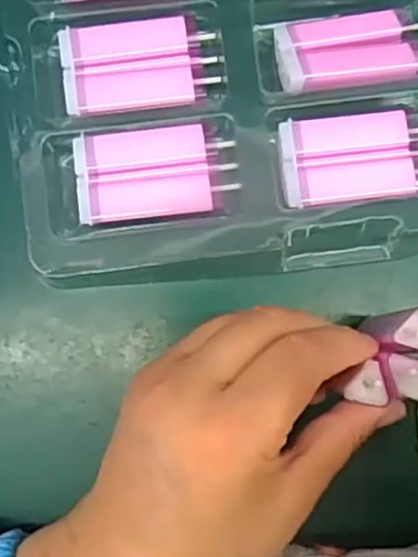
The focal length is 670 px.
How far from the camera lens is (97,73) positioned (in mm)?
299

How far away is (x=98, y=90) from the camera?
0.978ft

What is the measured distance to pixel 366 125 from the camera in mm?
299

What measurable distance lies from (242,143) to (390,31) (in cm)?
9.0

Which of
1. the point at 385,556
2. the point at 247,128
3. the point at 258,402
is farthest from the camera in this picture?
the point at 247,128

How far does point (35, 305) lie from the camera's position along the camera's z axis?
0.308 meters

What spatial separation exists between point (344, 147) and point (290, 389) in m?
0.128

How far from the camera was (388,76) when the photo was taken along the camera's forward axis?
0.296m

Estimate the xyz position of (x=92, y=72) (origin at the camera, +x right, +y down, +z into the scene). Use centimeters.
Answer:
(-5.2, -9.2, 29.8)

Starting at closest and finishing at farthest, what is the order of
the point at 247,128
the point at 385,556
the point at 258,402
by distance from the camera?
the point at 258,402
the point at 385,556
the point at 247,128

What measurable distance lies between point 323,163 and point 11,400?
0.175 m

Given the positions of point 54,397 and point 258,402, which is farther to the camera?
point 54,397

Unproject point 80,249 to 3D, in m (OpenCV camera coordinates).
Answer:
(-0.055, -0.012, 0.288)

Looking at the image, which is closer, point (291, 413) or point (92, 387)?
point (291, 413)

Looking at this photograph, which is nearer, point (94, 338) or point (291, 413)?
point (291, 413)

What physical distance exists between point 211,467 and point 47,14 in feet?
0.686

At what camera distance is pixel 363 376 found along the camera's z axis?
0.247 meters

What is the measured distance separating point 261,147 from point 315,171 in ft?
0.088

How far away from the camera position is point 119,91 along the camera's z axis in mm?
300

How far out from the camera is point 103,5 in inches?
11.96

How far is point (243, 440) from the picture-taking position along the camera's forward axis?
0.696 feet

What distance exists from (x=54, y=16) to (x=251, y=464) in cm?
21.1

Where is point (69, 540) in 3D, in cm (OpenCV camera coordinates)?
(-5.2, 9.7, 25.1)
